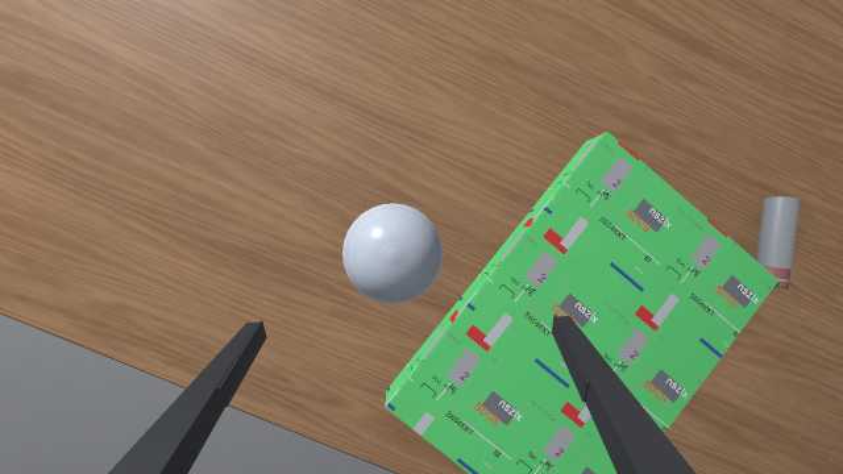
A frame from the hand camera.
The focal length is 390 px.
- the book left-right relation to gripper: Right.
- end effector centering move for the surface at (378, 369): 3 centimeters left, 12 centimeters down.
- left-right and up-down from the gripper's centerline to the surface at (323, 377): 7 centimeters left, 13 centimeters down.
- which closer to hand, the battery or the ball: The ball.
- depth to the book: 27 centimeters.
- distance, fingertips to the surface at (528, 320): 15 centimeters.
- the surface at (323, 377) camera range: 29 centimeters.
